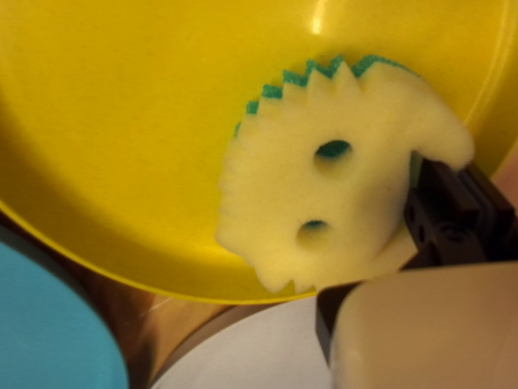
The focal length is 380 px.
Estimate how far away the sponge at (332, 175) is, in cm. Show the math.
True size ≈ 10.2 cm
Edges: (265, 287), (399, 64)
Apparent size = √((399 - 265)² + (287 - 64)²) = 260 px
Depth = focal length · true size / apparent size = 380 · 10.2 / 260 = 14.9 cm
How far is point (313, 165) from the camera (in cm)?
14.1
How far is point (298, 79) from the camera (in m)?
0.14
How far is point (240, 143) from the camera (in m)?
0.14
